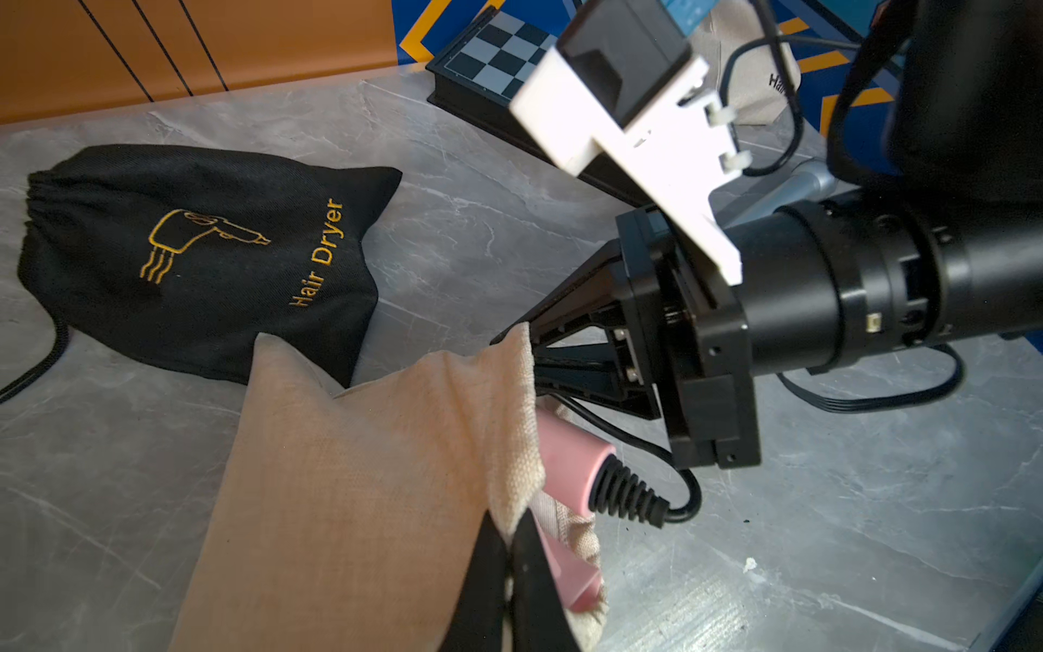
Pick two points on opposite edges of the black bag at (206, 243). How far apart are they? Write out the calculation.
Actual size ≈ 15.0 cm
Opposite edges: (193, 373), (217, 150)
Size in pixels = √((217 - 193)² + (373 - 150)²) = 224 px
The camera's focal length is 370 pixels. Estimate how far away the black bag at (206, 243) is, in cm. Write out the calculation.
Distance = focal length × actual size / size in pixels = 370 × 15.0 / 224 = 24.8 cm
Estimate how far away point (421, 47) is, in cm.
48.5
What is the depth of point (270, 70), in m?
0.429
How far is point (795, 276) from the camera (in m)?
0.120
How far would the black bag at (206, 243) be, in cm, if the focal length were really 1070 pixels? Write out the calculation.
Distance = focal length × actual size / size in pixels = 1070 × 15.0 / 224 = 71.7 cm
